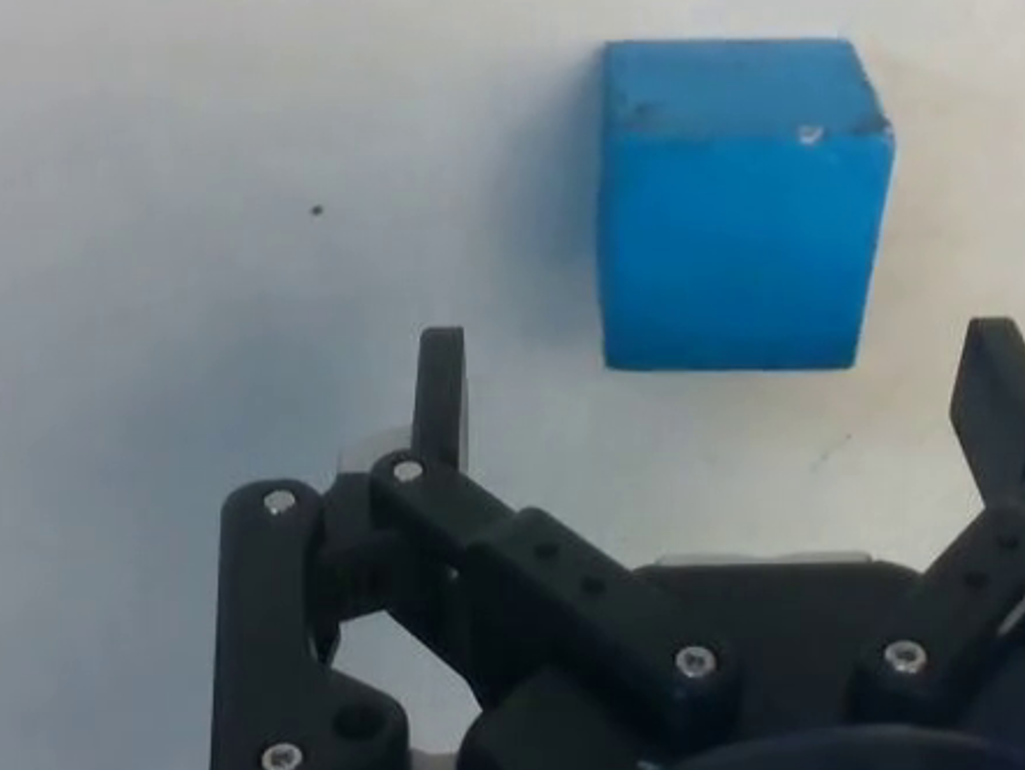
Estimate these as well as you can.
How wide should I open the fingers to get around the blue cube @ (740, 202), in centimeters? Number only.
5.2
